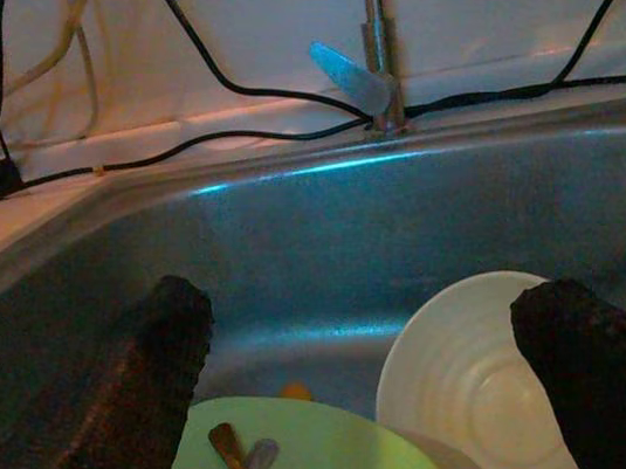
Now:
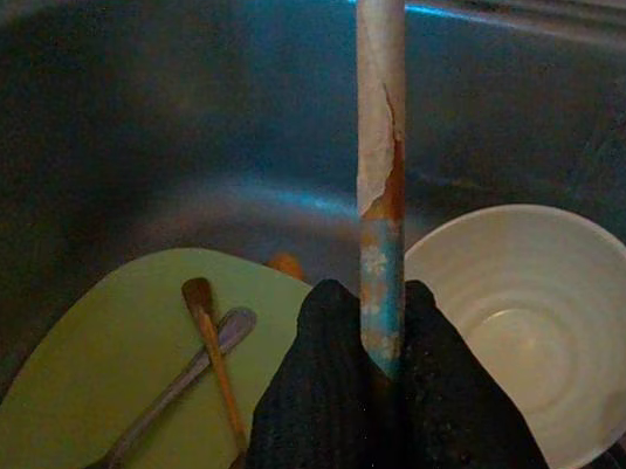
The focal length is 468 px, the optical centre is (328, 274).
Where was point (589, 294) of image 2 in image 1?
hidden
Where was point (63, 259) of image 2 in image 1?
hidden
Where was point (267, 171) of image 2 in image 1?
[263, 320]
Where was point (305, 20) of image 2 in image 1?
[261, 197]
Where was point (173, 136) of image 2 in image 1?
hidden
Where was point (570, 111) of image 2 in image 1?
[484, 199]
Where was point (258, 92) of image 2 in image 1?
[239, 259]
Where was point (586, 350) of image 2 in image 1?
hidden
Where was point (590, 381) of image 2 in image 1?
hidden
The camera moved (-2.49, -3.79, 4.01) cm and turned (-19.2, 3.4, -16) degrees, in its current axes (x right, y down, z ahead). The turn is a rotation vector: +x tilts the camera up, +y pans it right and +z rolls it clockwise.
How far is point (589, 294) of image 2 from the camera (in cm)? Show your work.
Same point in image 1: hidden, so can't triangulate
Depth ~ 25.2 cm
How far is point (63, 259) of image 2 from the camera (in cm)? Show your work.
Same point in image 1: hidden, so can't triangulate
Depth ~ 28.9 cm
